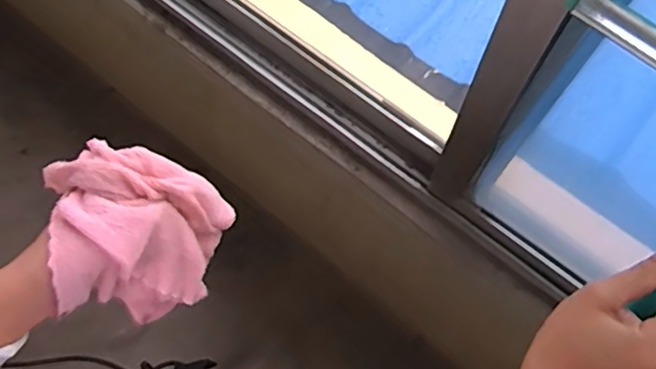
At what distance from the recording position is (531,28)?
0.382 m

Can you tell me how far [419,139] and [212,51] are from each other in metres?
0.343

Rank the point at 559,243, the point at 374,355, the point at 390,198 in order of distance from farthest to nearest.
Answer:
the point at 374,355
the point at 390,198
the point at 559,243

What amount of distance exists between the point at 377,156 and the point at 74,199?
43.0cm

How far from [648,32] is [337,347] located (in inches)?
50.67

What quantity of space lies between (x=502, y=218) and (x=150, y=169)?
0.435 m

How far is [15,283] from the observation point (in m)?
0.435

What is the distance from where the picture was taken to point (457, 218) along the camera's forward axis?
735 mm

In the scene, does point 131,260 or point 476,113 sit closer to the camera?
point 131,260

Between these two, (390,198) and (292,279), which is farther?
(292,279)

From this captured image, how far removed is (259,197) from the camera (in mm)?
1242

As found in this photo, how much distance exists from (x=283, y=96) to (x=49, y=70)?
1.170 metres

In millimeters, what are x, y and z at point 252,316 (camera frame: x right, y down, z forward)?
(-201, 352, 1553)

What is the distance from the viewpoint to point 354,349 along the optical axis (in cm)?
149.2

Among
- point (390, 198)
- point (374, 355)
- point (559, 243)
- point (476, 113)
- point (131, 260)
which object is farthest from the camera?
point (374, 355)

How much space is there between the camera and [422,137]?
74.1 cm

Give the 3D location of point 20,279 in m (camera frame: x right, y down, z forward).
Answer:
(-0.226, 0.070, 0.435)

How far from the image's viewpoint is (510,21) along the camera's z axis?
1.272 ft

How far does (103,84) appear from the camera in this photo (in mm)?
1667

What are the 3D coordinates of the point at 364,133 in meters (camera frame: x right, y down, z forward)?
(0.051, -0.072, 0.800)

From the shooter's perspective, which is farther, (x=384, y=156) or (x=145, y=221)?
(x=384, y=156)

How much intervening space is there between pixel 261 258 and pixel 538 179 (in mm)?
1011

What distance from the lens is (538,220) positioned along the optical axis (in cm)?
71.1
